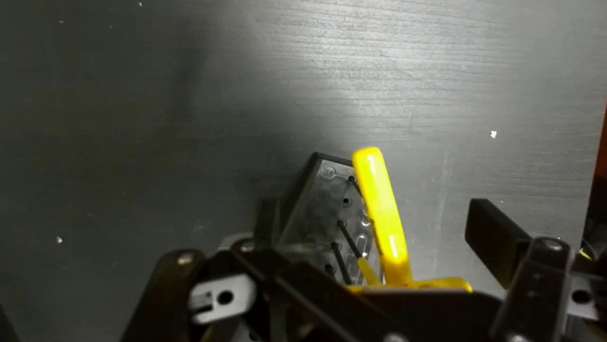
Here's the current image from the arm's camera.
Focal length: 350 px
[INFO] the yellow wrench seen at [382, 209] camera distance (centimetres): 15.5
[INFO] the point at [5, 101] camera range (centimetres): 22.4
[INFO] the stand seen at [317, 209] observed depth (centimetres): 24.4
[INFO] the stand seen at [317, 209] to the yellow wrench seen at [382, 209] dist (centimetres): 9.3
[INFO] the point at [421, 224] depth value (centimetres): 28.0
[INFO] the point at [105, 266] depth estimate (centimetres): 25.4
